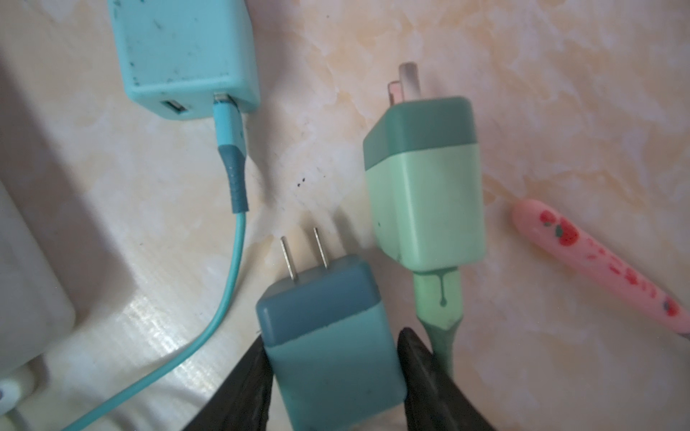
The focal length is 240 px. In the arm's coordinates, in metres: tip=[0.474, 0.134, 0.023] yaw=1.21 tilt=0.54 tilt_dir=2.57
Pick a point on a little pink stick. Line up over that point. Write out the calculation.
Little pink stick: pixel (597, 261)
Going straight down, the gripper lands at: (337, 344)
Gap right in the image: about 0.108 m
Gap up in the image: about 0.030 m
Image right, in the arm's axes = (cos(yaw), sin(yaw)) = (cos(1.21), sin(1.21)) = (0.353, 0.936)
Image up, in the arm's axes = (-sin(yaw), cos(yaw)) = (-0.936, 0.353)
Move = gap right * image right + gap up * image up = 0.108 * (0.353, 0.936) + 0.030 * (-0.936, 0.353) = (0.010, 0.112) m
New position = tip + move = (0.474, 0.134) + (0.010, 0.112) = (0.484, 0.246) m
Distance to move = sqrt(0.010^2 + 0.112^2) = 0.112 m
Lined up to begin with (within 0.02 m)? 0.112 >= 0.02, so no
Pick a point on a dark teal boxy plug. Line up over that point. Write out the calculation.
Dark teal boxy plug: pixel (328, 336)
Going straight down, the gripper lands at: (337, 344)
Gap right in the image: about -0.005 m
Gap up in the image: about 0.011 m
Image right, in the arm's axes = (cos(yaw), sin(yaw)) = (cos(1.21), sin(1.21)) = (0.353, 0.936)
Image up, in the arm's axes = (-sin(yaw), cos(yaw)) = (-0.936, 0.353)
Move = gap right * image right + gap up * image up = -0.005 * (0.353, 0.936) + 0.011 * (-0.936, 0.353) = (-0.012, -0.001) m
New position = tip + move = (0.474, 0.134) + (-0.012, -0.001) = (0.462, 0.133) m
Distance to move = sqrt((-0.012)^2 + (-0.001)^2) = 0.012 m
Lined up to begin with (within 0.02 m)? 0.012 < 0.02, so yes
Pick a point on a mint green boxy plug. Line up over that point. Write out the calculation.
Mint green boxy plug: pixel (425, 201)
Going straight down, the gripper lands at: (337, 344)
Gap right in the image: about 0.020 m
Gap up in the image: about 0.050 m
Image right, in the arm's axes = (cos(yaw), sin(yaw)) = (cos(1.21), sin(1.21)) = (0.353, 0.936)
Image up, in the arm's axes = (-sin(yaw), cos(yaw)) = (-0.936, 0.353)
Move = gap right * image right + gap up * image up = 0.020 * (0.353, 0.936) + 0.050 * (-0.936, 0.353) = (-0.040, 0.036) m
New position = tip + move = (0.474, 0.134) + (-0.040, 0.036) = (0.434, 0.170) m
Distance to move = sqrt((-0.040)^2 + 0.036^2) = 0.054 m
Lined up to begin with (within 0.02 m)? 0.054 >= 0.02, so no
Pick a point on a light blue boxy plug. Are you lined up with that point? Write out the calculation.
Light blue boxy plug: pixel (187, 56)
Going straight down, the gripper lands at: (337, 344)
Gap right in the image: about -0.051 m
Gap up in the image: about 0.093 m
Image right, in the arm's axes = (cos(yaw), sin(yaw)) = (cos(1.21), sin(1.21)) = (0.353, 0.936)
Image up, in the arm's axes = (-sin(yaw), cos(yaw)) = (-0.936, 0.353)
Move = gap right * image right + gap up * image up = -0.051 * (0.353, 0.936) + 0.093 * (-0.936, 0.353) = (-0.105, -0.015) m
New position = tip + move = (0.474, 0.134) + (-0.105, -0.015) = (0.369, 0.119) m
Distance to move = sqrt((-0.105)^2 + (-0.015)^2) = 0.106 m
Lined up (within 0.02 m)? 0.106 >= 0.02, so no
